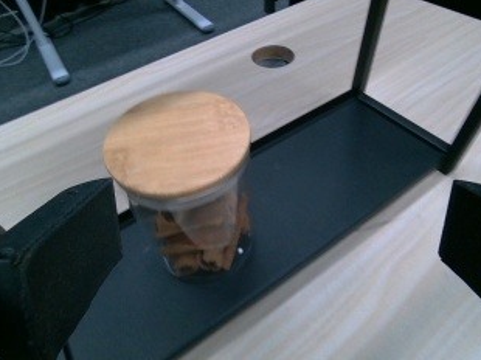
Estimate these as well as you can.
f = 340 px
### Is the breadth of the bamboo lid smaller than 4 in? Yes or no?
Yes.

